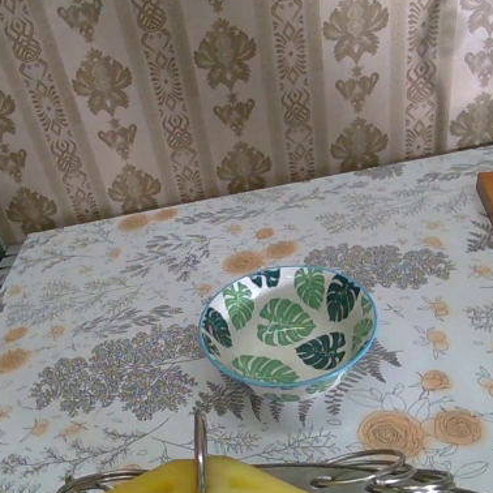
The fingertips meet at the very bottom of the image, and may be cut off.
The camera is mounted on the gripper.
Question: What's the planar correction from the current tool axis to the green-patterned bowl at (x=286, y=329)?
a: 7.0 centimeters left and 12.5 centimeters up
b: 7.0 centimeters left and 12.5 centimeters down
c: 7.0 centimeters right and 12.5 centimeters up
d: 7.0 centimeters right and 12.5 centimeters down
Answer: d

